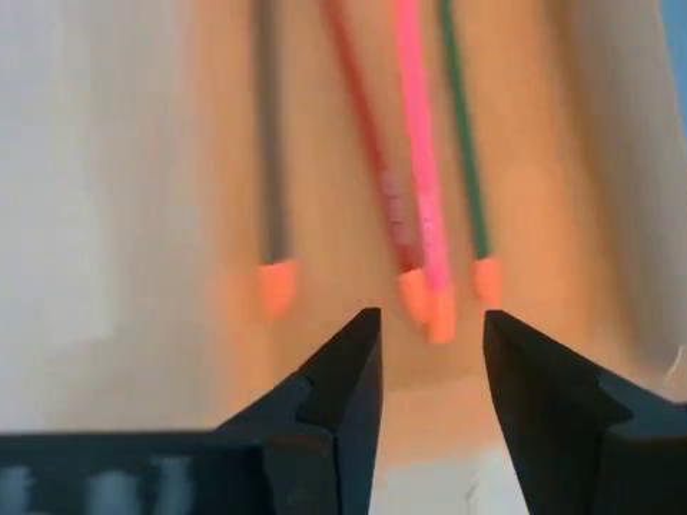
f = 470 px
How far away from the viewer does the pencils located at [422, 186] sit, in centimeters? Its depth is about 22.4 cm.
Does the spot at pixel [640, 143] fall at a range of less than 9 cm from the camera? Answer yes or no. No
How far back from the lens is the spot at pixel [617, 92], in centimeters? About 20.9 cm.
